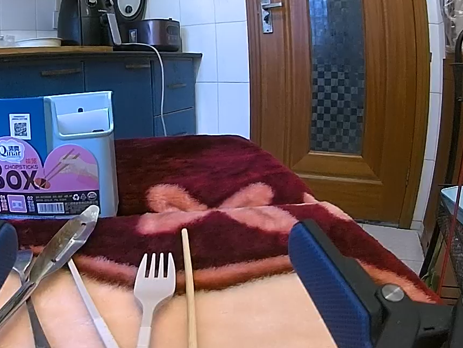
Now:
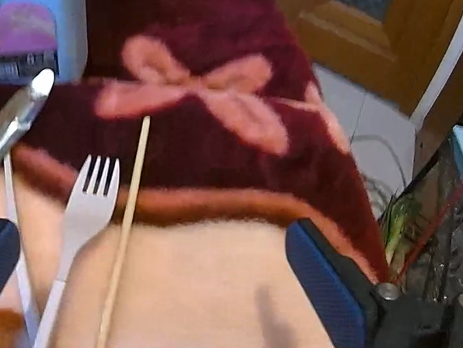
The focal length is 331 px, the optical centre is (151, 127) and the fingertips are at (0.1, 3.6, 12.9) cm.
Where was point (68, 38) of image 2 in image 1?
[107, 180]
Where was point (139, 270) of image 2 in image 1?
[209, 319]
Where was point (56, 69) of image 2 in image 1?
[99, 205]
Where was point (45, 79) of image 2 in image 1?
[92, 211]
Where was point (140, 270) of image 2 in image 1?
[209, 318]
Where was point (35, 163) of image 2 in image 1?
[96, 265]
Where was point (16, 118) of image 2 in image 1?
[72, 236]
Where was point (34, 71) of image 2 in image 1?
[79, 207]
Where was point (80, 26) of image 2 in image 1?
[114, 173]
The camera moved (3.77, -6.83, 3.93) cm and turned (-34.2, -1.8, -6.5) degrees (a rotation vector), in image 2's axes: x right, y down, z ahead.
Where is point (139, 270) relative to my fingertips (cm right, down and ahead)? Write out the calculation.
Same point in image 1: (209, 319)
Lens distortion: too large to triangulate
Depth by eye ~ 15.1 cm
Right of the camera ~ -0.6 cm
Down from the camera ~ 7.0 cm
Offset = (right, down, depth) - fingertips = (-0.6, 7.0, 15.1) - (0.1, 3.6, 12.9) = (-0.7, 3.4, 2.2) cm
Between the fingers? no
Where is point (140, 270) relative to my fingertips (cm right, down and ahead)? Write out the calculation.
Same point in image 1: (209, 318)
Lens distortion: too large to triangulate
Depth by eye ~ 15.1 cm
Right of the camera ~ -0.6 cm
Down from the camera ~ 7.0 cm
Offset = (right, down, depth) - fingertips = (-0.6, 7.0, 15.1) - (0.1, 3.6, 12.9) = (-0.7, 3.4, 2.2) cm
Between the fingers? no
